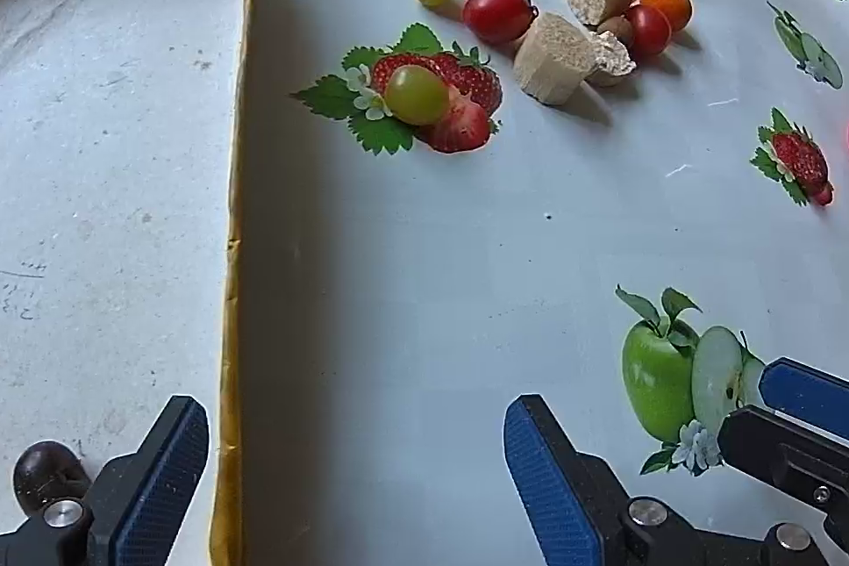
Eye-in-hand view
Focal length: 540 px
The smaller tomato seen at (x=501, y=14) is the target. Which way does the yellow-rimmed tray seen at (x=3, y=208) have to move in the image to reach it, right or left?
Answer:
right
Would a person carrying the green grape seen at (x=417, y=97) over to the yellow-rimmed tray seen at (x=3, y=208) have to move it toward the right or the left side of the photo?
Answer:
left
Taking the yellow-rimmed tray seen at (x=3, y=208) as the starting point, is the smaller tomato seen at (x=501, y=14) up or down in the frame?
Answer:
up
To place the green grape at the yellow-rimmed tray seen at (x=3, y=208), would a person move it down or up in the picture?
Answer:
down
